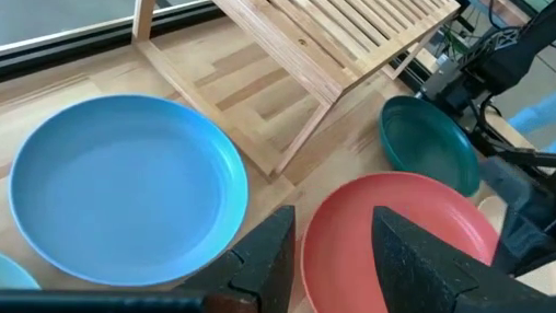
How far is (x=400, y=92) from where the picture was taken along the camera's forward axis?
0.664 m

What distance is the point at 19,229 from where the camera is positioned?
10.83 inches

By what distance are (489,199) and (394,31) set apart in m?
0.342

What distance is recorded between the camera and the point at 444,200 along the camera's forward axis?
0.410m

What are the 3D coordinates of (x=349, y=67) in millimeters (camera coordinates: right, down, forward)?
(66, -82, 321)

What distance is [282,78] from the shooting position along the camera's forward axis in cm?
54.8

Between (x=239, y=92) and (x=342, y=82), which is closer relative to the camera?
(x=342, y=82)

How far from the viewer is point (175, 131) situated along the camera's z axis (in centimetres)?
39.9

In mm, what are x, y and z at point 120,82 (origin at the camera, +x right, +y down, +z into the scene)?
(-180, -85, 425)

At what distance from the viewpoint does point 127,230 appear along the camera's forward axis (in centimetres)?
33.5

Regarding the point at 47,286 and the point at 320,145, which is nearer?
the point at 47,286

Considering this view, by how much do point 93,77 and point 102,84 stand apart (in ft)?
0.044

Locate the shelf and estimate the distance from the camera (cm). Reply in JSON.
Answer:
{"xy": [315, 26], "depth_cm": 33.6}

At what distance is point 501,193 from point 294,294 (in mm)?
217

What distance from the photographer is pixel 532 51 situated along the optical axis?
1.696 feet

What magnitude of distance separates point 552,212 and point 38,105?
473 millimetres

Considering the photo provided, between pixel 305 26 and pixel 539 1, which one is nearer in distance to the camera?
pixel 305 26

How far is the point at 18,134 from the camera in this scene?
0.348 m
